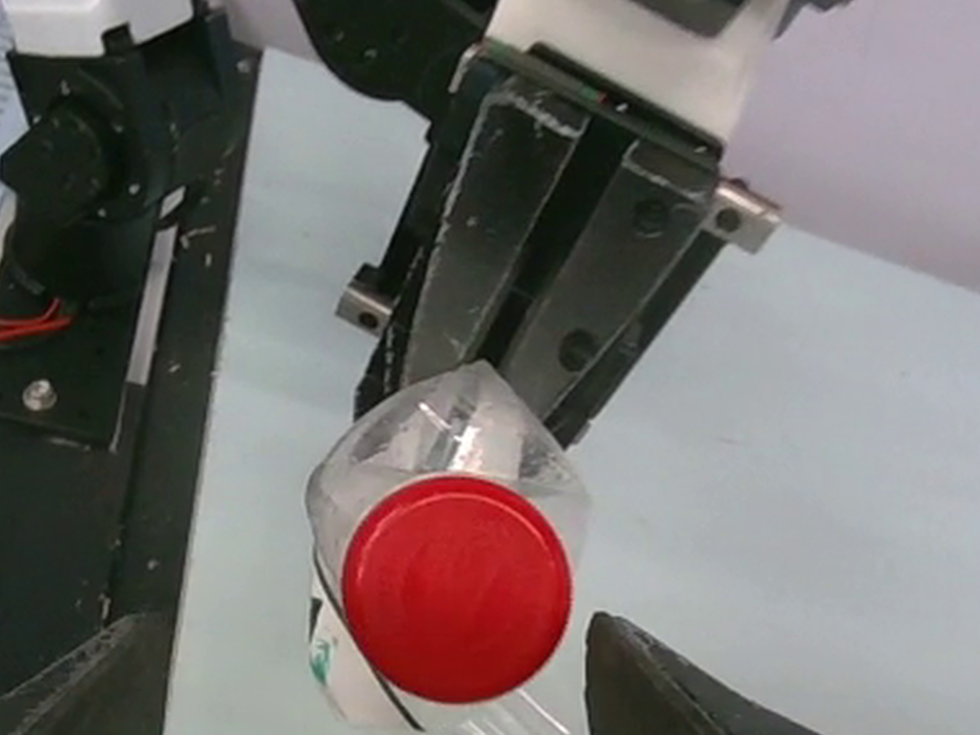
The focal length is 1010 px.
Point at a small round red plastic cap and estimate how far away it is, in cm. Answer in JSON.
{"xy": [457, 568], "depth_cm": 13.9}
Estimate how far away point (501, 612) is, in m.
0.14
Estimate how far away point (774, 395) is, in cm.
67.4
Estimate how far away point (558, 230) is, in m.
0.22
